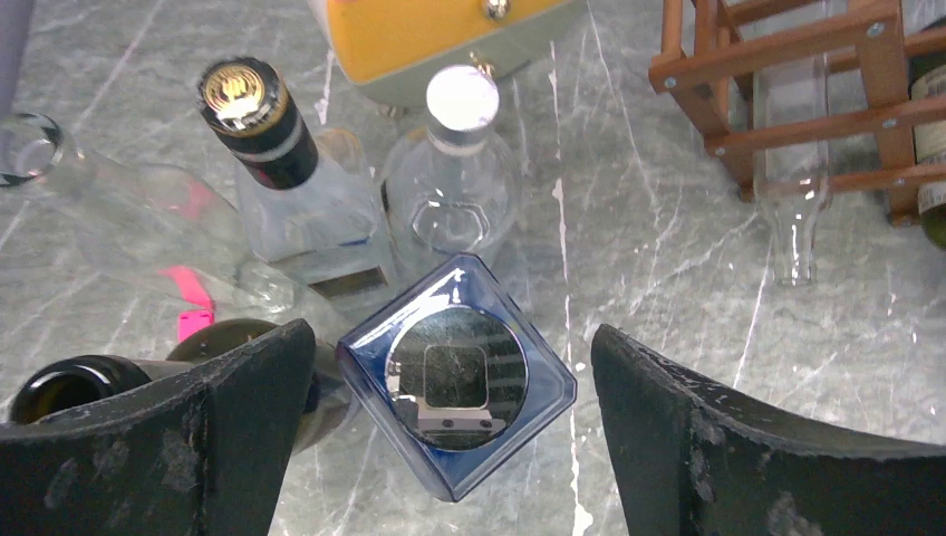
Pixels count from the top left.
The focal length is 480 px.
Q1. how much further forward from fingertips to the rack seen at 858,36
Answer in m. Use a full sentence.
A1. The rack seen at 858,36 lies ahead of the gripper tips, along the gripper axis, by 0.180 meters.

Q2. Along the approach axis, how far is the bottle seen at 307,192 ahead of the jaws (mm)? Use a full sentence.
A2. Moving straight along its axis, the tool tip reaches the level of the bottle seen at 307,192 after 77 millimeters.

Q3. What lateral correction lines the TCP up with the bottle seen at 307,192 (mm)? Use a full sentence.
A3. Taken left-right from the claw, the bottle seen at 307,192 is located 66 millimeters left.

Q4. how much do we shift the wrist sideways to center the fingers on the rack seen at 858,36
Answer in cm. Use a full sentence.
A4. In the left-right direction, the rack seen at 858,36 is displaced from the claw by 21.1 centimeters right.

